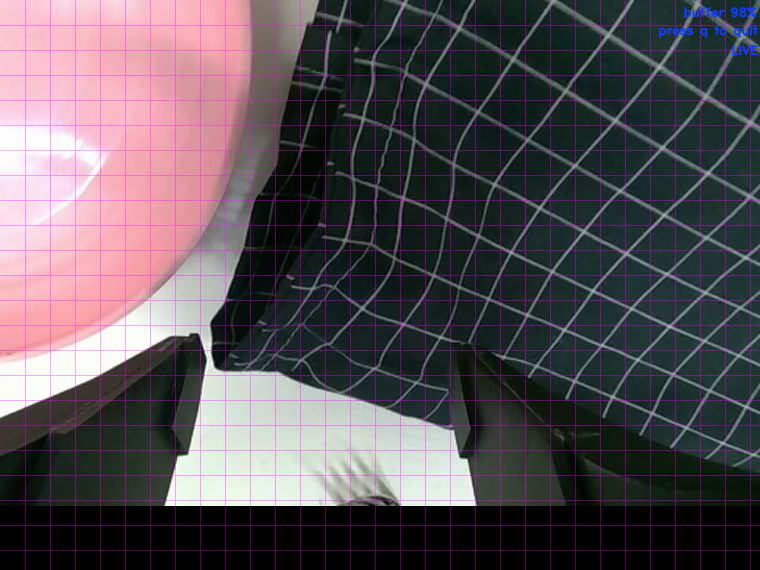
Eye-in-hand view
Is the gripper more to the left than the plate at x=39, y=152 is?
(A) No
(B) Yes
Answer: A
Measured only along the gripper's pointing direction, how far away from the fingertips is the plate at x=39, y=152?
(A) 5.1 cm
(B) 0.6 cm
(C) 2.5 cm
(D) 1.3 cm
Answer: A
